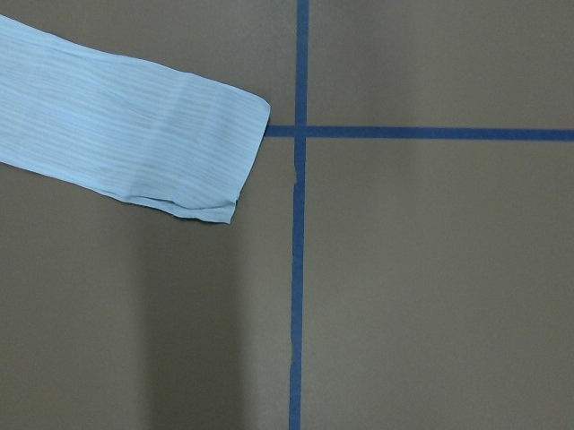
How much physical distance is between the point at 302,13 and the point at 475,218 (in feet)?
0.756

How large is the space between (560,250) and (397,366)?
0.565 feet

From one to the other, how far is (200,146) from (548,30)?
31.4 cm

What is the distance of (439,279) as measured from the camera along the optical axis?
0.358m

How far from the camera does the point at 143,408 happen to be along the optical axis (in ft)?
1.191

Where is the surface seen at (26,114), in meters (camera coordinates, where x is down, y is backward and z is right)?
(-0.087, -0.360, -0.228)

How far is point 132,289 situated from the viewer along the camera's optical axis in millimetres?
362

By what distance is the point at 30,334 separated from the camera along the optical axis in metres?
0.364

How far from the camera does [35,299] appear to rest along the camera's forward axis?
36.4 centimetres

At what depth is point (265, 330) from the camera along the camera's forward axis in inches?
14.21

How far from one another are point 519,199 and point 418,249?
0.097 m

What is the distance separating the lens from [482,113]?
0.355 meters

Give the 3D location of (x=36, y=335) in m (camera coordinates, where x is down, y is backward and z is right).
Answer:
(0.107, -0.364, -0.222)

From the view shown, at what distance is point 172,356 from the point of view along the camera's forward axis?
363 millimetres

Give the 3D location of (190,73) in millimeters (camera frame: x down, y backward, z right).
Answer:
(-121, -358, -84)

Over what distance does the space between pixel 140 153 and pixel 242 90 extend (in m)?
0.104

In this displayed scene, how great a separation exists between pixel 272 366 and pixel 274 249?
103 millimetres

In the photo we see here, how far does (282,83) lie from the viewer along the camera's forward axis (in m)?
0.357
